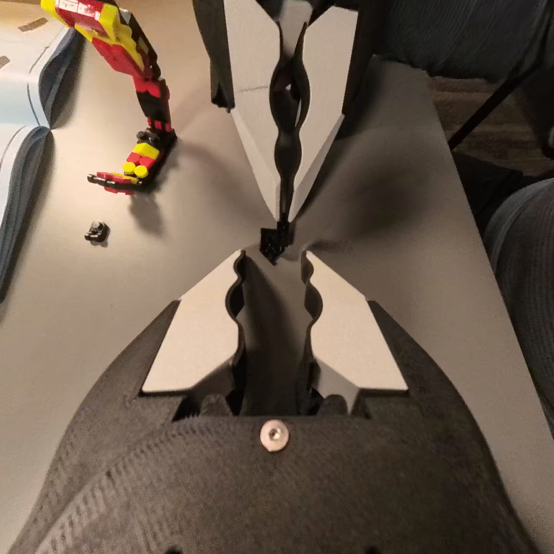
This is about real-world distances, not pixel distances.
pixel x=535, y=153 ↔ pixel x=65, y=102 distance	70.8 inches
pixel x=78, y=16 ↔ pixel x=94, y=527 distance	6.7 inches
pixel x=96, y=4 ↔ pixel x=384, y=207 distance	7.3 inches
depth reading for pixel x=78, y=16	3.9 inches
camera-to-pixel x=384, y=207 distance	7.0 inches
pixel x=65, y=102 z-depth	6.9 inches
